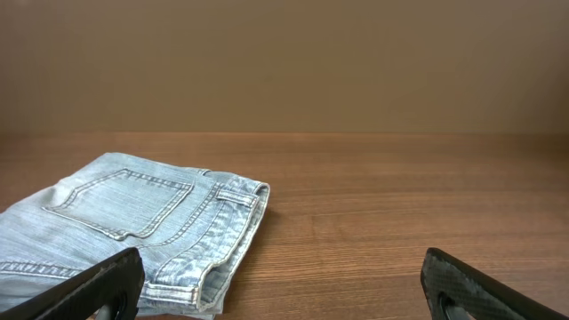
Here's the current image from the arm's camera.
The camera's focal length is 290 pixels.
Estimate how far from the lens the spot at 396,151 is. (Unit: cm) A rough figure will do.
58 cm or so.

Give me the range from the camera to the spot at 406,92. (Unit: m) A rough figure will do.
I'd say 0.61 m.

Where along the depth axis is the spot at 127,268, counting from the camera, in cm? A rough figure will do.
9 cm from the camera.

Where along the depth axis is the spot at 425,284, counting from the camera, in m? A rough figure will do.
0.09 m, roughly.

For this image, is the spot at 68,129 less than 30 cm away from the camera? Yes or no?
no

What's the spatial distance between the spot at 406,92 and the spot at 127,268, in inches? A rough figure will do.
That's roughly 25 in.

